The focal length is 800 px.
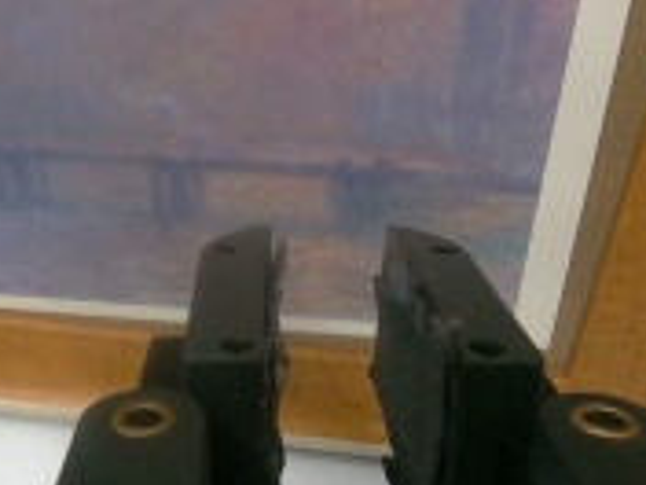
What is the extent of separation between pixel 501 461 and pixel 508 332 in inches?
0.51

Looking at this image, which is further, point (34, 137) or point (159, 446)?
point (34, 137)

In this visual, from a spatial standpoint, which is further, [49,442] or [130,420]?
[49,442]

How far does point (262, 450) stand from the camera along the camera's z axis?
7.9 cm

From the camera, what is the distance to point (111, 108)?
184 mm

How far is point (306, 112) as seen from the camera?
0.601ft

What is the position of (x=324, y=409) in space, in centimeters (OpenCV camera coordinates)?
(0.0, 4.6, 21.7)

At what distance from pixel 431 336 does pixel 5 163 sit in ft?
0.466

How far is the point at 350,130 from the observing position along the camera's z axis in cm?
18.4

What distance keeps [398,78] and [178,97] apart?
5.0cm

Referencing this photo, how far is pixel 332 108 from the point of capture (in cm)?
18.2

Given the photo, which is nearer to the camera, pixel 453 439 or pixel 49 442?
pixel 453 439

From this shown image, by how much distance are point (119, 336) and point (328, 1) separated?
102mm

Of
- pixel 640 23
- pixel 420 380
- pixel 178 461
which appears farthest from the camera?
pixel 640 23

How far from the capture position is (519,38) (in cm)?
17.4

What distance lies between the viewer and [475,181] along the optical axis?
0.188m

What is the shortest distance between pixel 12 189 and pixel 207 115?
5.4cm

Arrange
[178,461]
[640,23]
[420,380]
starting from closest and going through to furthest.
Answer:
[178,461] → [420,380] → [640,23]

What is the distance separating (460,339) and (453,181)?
0.364ft

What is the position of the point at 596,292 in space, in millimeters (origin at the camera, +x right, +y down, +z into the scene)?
(64, 12, 194)

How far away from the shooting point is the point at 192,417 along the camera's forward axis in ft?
0.236

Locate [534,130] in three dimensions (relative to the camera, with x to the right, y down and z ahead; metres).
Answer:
(0.046, -0.025, 0.183)

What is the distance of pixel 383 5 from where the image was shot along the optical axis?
17.2 cm
